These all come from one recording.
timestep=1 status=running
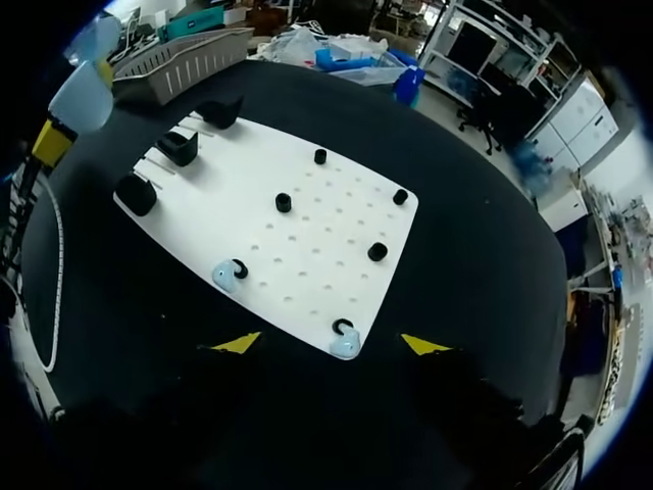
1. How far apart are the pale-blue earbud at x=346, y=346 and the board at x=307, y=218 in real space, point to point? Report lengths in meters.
0.099 metres
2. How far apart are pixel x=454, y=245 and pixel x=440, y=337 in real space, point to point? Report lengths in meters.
0.092 metres
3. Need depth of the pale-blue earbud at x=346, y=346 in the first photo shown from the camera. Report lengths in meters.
0.106 metres
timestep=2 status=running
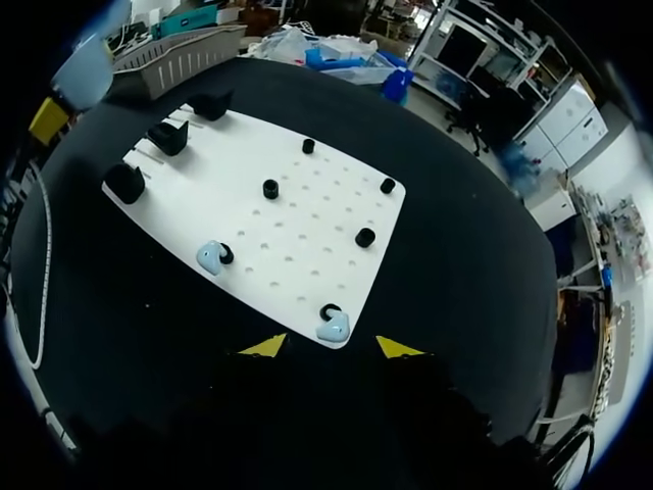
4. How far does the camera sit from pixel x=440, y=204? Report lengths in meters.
0.210 metres
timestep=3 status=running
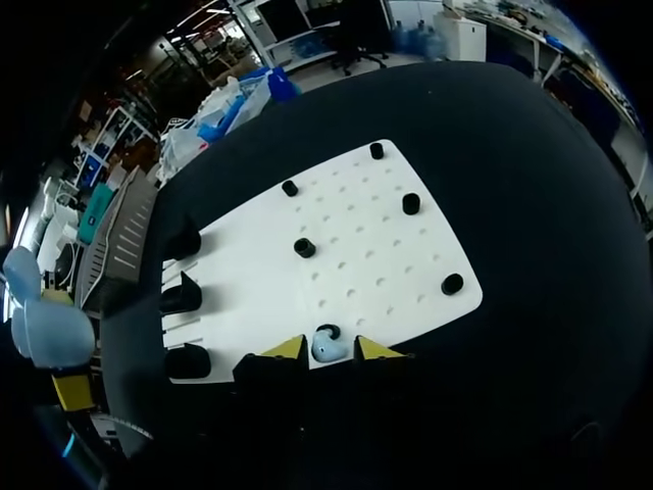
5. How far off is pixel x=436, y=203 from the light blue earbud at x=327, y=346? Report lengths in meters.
0.120 metres
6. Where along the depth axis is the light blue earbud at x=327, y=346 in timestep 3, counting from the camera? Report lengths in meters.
0.094 metres
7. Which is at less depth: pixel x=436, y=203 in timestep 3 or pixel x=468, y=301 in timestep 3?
pixel x=468, y=301 in timestep 3
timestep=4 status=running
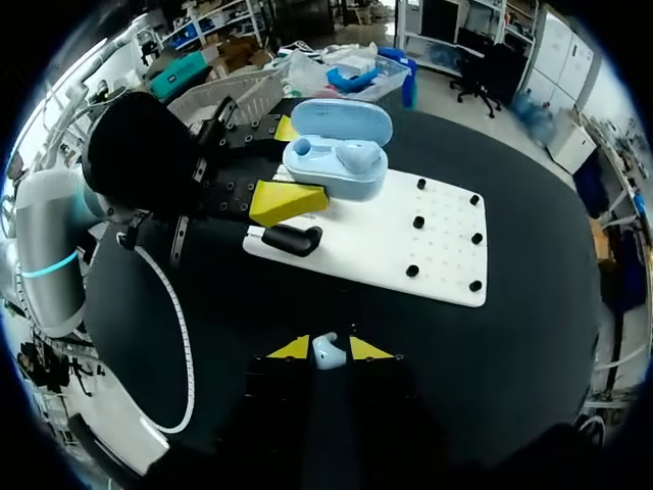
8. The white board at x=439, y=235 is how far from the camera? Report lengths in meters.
0.231 metres
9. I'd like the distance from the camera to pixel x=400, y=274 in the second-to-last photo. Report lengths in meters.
0.130 metres
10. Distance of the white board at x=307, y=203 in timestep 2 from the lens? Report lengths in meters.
0.163 metres
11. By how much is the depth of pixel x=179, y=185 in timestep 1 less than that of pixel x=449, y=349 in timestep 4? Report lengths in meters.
0.039 metres
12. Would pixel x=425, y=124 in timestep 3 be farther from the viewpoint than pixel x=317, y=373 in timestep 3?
yes
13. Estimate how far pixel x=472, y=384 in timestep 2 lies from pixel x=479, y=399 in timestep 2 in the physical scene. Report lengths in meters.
0.025 metres
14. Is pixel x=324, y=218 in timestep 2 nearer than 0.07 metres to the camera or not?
no
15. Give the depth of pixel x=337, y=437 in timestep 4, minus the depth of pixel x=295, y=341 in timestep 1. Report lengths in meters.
0.031 metres
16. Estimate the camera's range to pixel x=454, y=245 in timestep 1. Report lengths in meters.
0.190 metres
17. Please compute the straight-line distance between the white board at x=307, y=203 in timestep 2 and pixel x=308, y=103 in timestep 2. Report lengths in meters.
0.170 metres
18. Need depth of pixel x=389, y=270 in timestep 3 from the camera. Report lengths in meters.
0.133 metres
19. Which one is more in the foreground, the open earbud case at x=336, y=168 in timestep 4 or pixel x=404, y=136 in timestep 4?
the open earbud case at x=336, y=168 in timestep 4
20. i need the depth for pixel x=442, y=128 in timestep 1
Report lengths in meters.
0.270 metres
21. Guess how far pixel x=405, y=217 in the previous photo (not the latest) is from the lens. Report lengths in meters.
0.142 metres
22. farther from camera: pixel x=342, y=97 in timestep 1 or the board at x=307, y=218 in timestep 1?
pixel x=342, y=97 in timestep 1
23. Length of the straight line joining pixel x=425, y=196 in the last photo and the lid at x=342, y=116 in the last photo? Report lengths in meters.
0.205 metres
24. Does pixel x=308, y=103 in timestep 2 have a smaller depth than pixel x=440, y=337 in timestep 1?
no
